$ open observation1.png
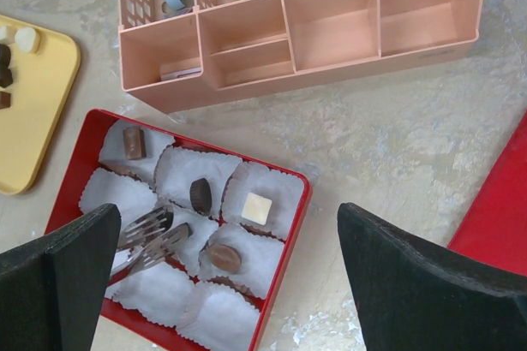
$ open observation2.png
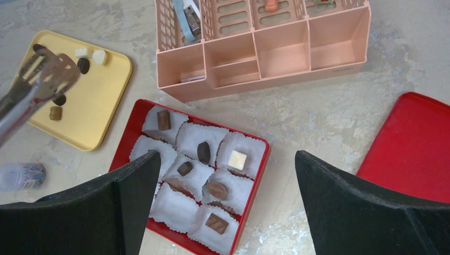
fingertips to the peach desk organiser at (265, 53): 308 millimeters
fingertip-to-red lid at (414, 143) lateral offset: right by 285 millimeters
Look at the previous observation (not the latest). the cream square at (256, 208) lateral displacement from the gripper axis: right by 27 millimeters
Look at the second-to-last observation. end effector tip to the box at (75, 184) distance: 322 millimeters
